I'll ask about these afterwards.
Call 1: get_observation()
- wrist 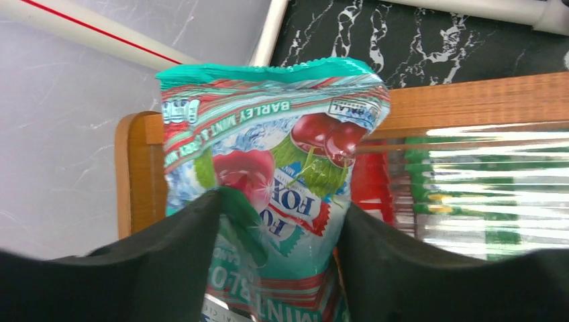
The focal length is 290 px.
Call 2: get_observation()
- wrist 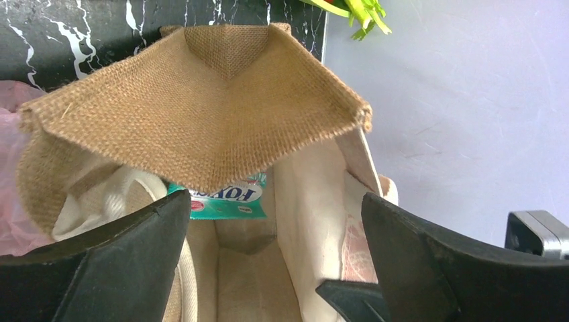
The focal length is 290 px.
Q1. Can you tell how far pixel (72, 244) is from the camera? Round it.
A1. About 8cm

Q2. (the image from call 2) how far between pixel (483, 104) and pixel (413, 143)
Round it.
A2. About 12cm

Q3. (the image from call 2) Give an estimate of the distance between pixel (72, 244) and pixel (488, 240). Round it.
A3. About 61cm

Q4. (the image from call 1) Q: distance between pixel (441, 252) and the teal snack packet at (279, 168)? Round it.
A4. About 7cm

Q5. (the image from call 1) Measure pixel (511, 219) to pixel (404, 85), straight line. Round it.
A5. About 23cm

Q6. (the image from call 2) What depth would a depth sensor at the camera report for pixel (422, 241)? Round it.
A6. About 9cm

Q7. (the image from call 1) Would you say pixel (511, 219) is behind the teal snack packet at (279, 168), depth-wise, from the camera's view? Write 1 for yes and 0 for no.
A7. 1

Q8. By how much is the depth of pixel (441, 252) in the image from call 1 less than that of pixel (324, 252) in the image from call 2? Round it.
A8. 15cm

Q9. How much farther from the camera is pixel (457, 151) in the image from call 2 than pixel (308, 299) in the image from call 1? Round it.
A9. 37cm

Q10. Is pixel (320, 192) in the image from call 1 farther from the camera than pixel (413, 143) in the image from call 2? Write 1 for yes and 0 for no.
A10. 0

